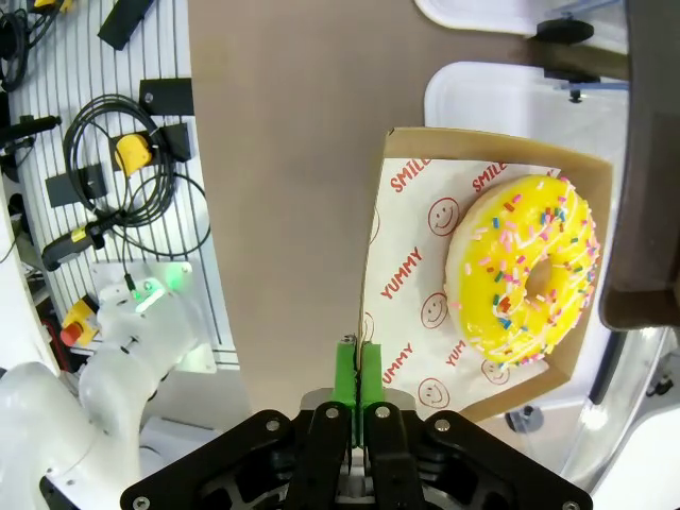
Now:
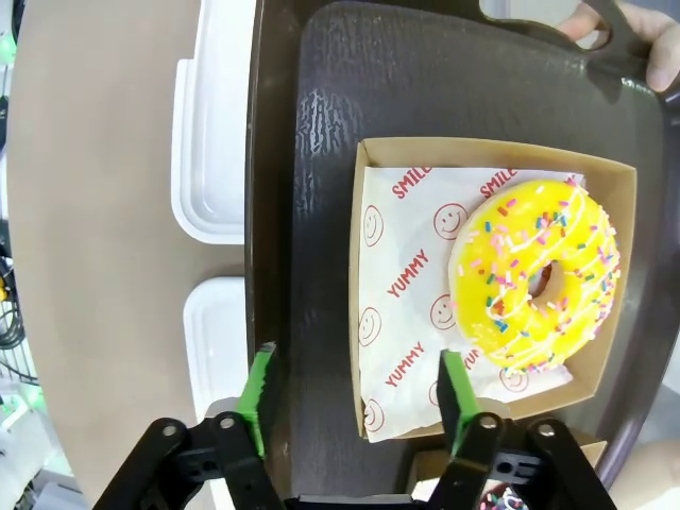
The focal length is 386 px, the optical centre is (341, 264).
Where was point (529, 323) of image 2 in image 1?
moved
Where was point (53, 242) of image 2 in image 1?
[252, 48]
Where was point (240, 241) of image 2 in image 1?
[481, 26]
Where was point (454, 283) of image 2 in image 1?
moved
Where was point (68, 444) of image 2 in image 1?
[236, 303]
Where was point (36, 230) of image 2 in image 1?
[229, 39]
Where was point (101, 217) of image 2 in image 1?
[318, 14]
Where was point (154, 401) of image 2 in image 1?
[366, 219]
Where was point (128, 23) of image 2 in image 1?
out of view
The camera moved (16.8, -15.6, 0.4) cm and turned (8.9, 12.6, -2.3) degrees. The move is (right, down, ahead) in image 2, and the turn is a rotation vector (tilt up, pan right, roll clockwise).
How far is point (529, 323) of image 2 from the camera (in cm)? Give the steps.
In image 1: it moved, so can't triangulate
Depth by eye ≈ 15.2 cm
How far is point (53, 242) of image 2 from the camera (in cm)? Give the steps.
In image 1: (252, 48)
Lens distortion: too large to triangulate
Depth by eye ≈ 36.0 cm
